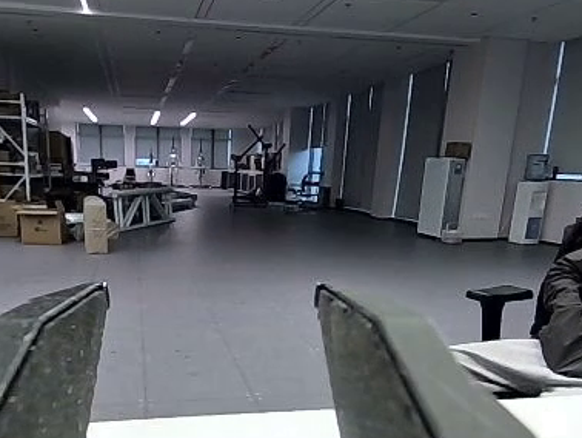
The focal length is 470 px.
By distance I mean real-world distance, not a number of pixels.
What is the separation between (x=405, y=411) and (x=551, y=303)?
160.4cm

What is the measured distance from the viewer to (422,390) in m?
0.062

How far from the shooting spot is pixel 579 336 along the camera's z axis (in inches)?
52.08

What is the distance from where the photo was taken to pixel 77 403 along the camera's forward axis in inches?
3.05

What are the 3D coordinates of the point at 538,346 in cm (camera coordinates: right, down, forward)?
(68.9, 36.5, 142.6)

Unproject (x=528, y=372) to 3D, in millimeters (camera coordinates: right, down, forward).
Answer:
(594, 393, 1264)

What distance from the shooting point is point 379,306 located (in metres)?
0.079

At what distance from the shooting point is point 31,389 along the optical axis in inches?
2.37

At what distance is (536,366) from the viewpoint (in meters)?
1.322

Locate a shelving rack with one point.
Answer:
(14, 145)

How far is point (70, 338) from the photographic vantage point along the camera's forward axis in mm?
74

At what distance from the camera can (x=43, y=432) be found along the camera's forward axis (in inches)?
2.48

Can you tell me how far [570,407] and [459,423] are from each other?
26.77 inches
